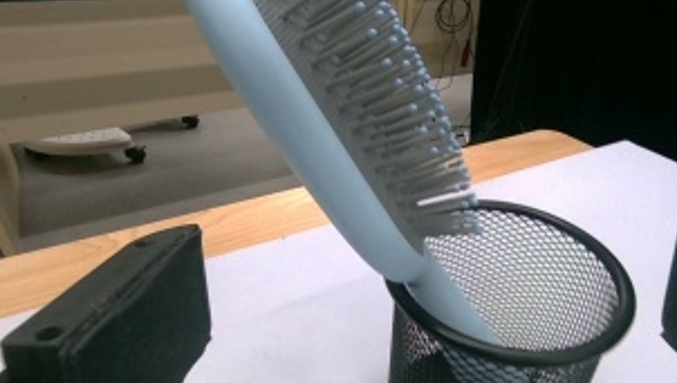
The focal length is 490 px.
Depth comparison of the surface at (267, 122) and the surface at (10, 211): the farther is the surface at (10, 211).
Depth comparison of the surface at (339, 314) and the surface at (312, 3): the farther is the surface at (339, 314).
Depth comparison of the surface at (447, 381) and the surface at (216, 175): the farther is the surface at (216, 175).
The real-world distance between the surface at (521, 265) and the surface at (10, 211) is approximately 1552 mm.
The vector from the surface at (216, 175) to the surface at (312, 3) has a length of 1676 mm.
